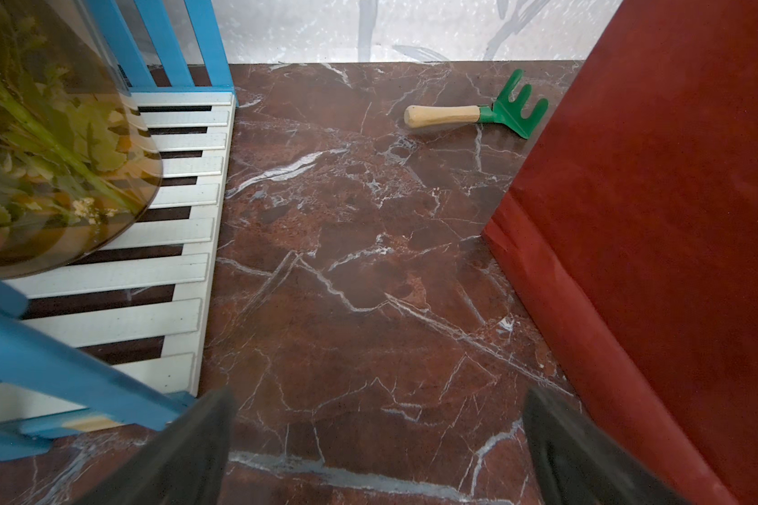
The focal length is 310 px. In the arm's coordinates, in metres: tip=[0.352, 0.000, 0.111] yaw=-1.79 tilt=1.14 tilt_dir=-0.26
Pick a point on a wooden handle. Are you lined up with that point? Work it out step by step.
Wooden handle: at (420, 116)
Where the gripper would land if lowered straight down: (362, 443)
Gap right in the image ~ 0.053 m
Gap up in the image ~ 0.270 m
Image right, in the arm's axes = (cos(yaw), sin(yaw)) = (cos(-1.79), sin(-1.79)) = (-0.217, -0.976)
Image up, in the arm's axes = (-sin(yaw), cos(yaw)) = (0.976, -0.217)
Move = gap right * image right + gap up * image up = 0.053 * (-0.217, -0.976) + 0.270 * (0.976, -0.217) = (0.252, -0.110) m
Goal = tip + move = (0.352, 0.000) + (0.252, -0.110) = (0.604, -0.110) m
Distance to move = sqrt(0.252**2 + (-0.110)**2) = 0.275 m
Lined up (within 0.02 m)? 0.275 >= 0.02, so no
